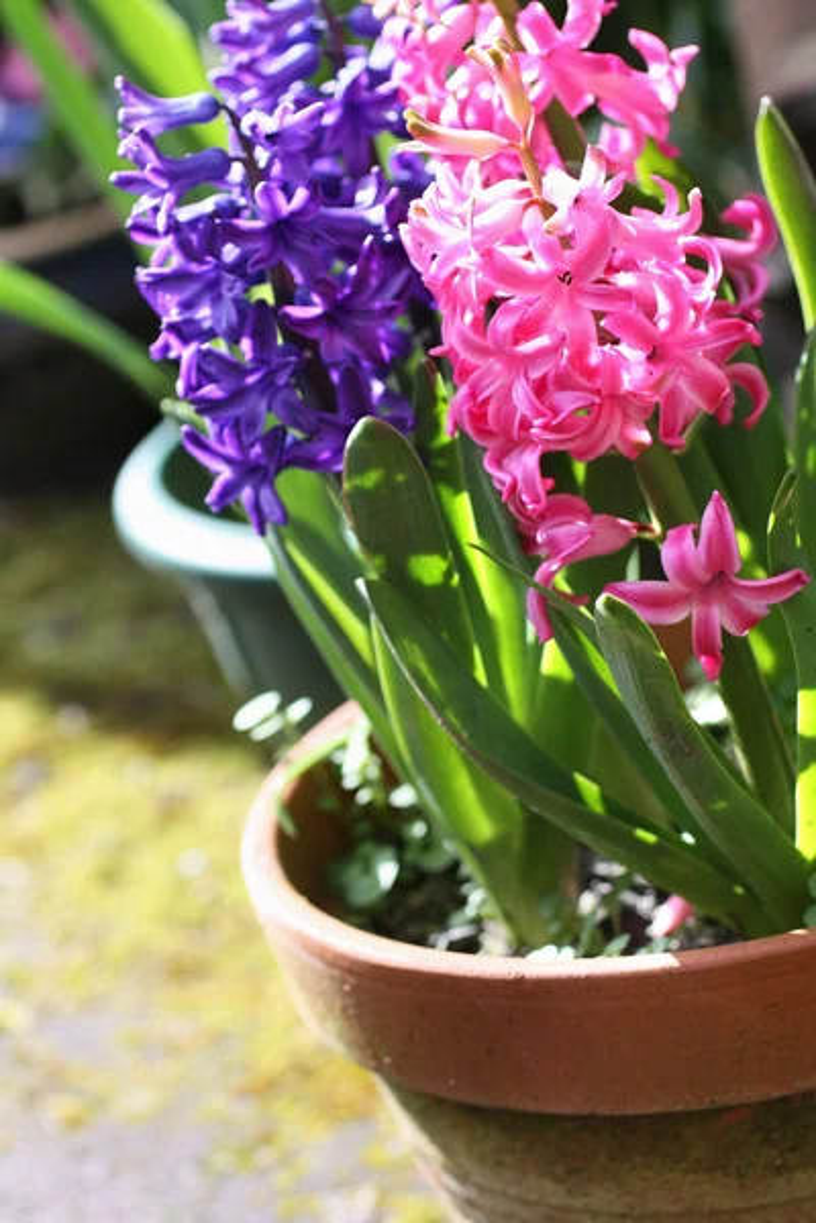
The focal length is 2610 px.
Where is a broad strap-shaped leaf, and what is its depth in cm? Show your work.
Location: (545, 773)
Opposite edges: (366, 590), (766, 932)
Apparent span = √((766 - 366)² + (932 - 590)²) = 526 px
True span ≈ 9.6 cm
Distance = focal length × true span / apparent span = 2610 × 9.6 / 526 = 47.6 cm
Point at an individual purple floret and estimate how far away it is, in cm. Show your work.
Location: (243, 471)
Opposite edges: (190, 427), (284, 522)
Apparent span = √((284 - 190)² + (522 - 427)²) = 134 px
True span ≈ 2.5 cm
Distance = focal length × true span / apparent span = 2610 × 2.5 / 134 = 48.7 cm
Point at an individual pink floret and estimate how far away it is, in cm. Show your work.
Location: (706, 586)
Opposite edges: (608, 586), (804, 586)
Apparent span = 804 - 608 = 196 px
True span ≈ 3.3 cm
Distance = focal length × true span / apparent span = 2610 × 3.3 / 196 = 43.9 cm
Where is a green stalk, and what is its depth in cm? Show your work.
Location: (737, 655)
Opposite edges: (651, 447), (790, 826)
Apparent span = √((790 - 651)² + (826 - 447)²) = 404 px
True span ≈ 7.7 cm
Distance = focal length × true span / apparent span = 2610 × 7.7 / 404 = 49.7 cm
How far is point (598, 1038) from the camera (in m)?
0.466
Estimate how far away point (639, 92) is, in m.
0.472
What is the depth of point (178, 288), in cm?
46.0
